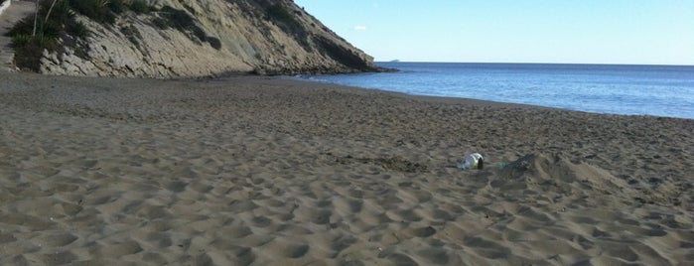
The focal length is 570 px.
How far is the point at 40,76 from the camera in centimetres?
1994

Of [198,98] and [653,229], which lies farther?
[198,98]

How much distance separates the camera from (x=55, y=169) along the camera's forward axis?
233 inches

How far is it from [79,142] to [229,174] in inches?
104

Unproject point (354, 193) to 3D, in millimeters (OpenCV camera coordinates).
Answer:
(78, 592, 5637)

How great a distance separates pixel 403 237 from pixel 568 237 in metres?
1.28

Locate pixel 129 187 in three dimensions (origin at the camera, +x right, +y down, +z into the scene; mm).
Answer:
(-2051, 510, 5395)

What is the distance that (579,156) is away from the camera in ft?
30.3

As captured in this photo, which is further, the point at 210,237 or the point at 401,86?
the point at 401,86

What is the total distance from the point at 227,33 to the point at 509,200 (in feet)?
133

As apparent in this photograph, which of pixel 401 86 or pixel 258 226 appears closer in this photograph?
pixel 258 226

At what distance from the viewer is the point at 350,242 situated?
405cm

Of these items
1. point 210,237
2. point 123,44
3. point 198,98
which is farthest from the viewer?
point 123,44

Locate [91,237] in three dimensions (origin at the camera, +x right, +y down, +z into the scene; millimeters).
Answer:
(-1753, 720, 3930)

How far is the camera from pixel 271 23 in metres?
53.7

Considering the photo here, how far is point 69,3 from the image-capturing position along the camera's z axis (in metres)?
29.4

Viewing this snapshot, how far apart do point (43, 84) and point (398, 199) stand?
49.9 ft

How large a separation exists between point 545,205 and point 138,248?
3627 millimetres

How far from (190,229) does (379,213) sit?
159 centimetres

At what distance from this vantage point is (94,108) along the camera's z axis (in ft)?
40.7

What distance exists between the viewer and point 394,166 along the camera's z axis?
286 inches

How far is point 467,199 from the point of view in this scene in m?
5.57

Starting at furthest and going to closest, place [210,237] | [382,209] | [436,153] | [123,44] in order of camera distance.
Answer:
[123,44] > [436,153] > [382,209] > [210,237]
